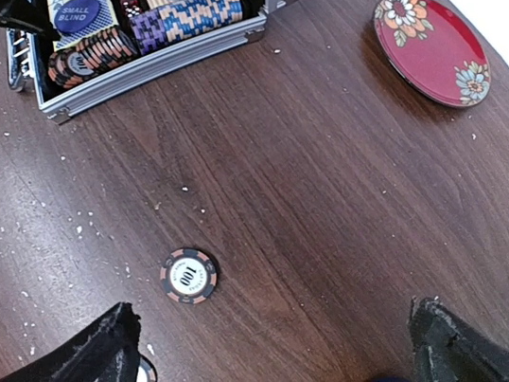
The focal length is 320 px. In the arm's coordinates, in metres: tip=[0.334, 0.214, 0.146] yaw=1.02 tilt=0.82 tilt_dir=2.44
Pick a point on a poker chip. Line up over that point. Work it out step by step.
Poker chip: pixel (188, 273)
Spot straight below the gripper: (245, 299)
Gap right in the image ≈ -0.040 m
Gap up in the image ≈ 0.018 m
Image right, in the arm's axes = (cos(yaw), sin(yaw)) = (cos(1.02), sin(1.02)) = (0.523, 0.852)
Image up, in the arm's axes = (-sin(yaw), cos(yaw)) = (-0.852, 0.523)
Move = gap right · image right + gap up · image up = -0.040 · (0.523, 0.852) + 0.018 · (-0.852, 0.523) = (-0.036, -0.025) m
New position = tip + move = (0.334, 0.214) + (-0.036, -0.025) = (0.298, 0.189) m
Distance to move = √((-0.036)² + (-0.025)²) = 0.044 m
Lined up already (within 0.02 m)? 0.044 ≥ 0.02, so no
